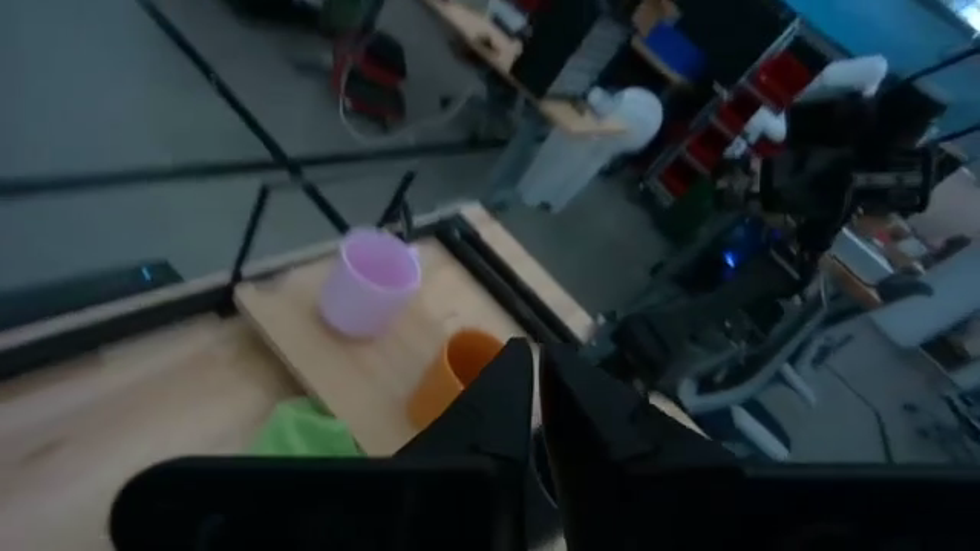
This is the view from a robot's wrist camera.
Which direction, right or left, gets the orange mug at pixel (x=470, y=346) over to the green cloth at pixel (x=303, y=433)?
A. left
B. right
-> A. left
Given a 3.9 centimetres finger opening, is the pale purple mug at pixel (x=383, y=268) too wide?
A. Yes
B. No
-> A. Yes
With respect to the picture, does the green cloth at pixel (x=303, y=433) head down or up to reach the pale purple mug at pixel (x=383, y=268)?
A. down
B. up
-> B. up
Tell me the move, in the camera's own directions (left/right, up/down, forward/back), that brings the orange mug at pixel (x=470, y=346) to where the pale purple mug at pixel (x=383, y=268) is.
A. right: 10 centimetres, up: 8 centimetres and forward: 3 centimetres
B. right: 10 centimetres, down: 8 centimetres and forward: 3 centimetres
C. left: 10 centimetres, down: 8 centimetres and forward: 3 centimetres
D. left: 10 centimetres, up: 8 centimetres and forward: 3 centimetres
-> D. left: 10 centimetres, up: 8 centimetres and forward: 3 centimetres
